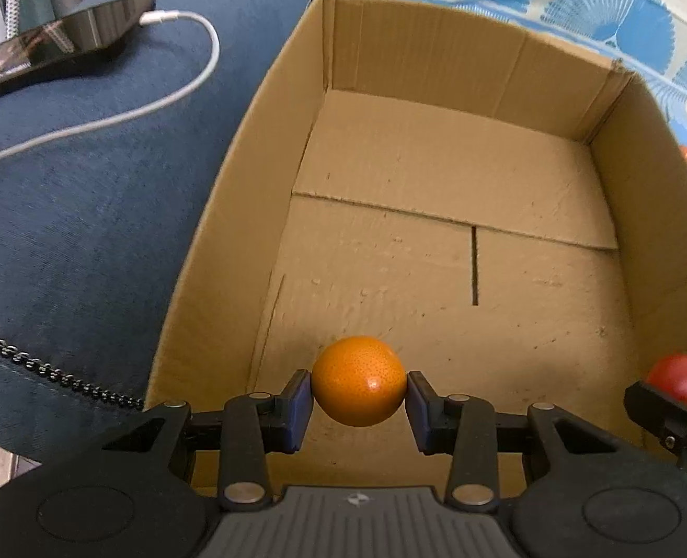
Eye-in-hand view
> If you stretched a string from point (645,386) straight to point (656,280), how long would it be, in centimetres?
13.8 cm.
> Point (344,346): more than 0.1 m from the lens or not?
Yep.
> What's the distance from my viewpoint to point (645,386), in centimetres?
12.4 cm.
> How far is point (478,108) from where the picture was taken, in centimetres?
31.9 cm.
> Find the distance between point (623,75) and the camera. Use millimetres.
235 mm.
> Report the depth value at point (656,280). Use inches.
8.4 in.
